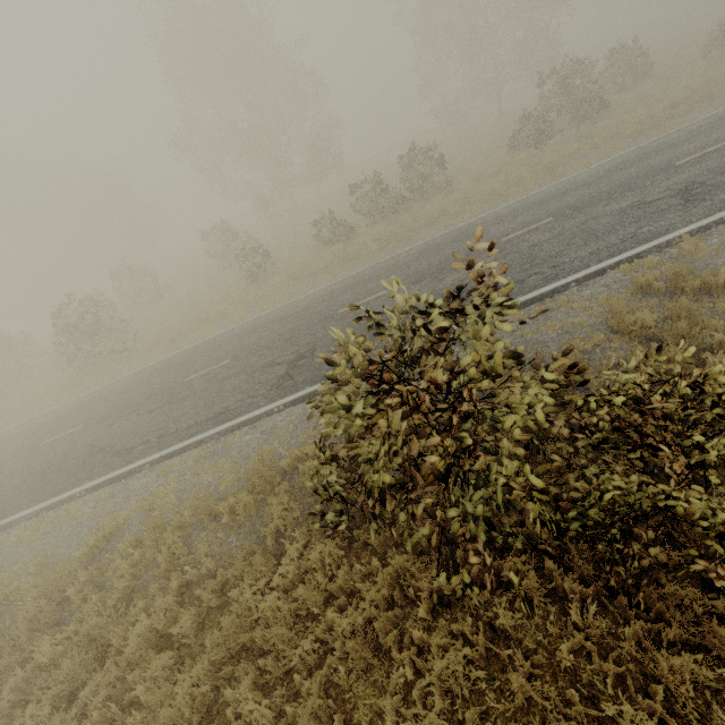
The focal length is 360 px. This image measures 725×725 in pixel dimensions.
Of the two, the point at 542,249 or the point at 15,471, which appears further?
the point at 15,471

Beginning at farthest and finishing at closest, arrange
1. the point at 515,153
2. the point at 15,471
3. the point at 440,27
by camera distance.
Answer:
1. the point at 440,27
2. the point at 515,153
3. the point at 15,471

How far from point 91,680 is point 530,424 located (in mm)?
7245

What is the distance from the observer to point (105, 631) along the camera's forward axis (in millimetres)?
5801

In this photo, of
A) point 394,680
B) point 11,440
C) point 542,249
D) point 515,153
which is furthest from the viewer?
point 515,153

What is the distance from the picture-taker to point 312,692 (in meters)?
4.04

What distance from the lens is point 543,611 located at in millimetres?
4223

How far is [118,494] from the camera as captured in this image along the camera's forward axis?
9.11 m

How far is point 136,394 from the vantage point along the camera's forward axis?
524 inches

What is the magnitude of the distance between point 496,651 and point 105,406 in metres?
14.7

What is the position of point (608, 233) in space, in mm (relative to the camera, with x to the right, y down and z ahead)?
(6584, -3436, 9688)

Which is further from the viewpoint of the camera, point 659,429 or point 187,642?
point 187,642

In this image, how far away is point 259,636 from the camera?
4941mm

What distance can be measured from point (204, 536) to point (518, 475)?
596 cm

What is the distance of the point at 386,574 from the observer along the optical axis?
490 centimetres

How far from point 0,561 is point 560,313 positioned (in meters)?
14.5

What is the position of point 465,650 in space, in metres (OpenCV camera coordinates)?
(1.04, 2.94, 3.69)

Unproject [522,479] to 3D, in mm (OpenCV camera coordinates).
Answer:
(1447, 1058, 3271)

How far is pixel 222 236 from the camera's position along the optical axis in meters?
25.5

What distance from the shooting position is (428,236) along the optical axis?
15617mm

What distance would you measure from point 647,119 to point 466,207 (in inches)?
361

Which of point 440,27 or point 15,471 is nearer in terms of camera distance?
point 15,471

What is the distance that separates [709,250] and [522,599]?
28.3 ft
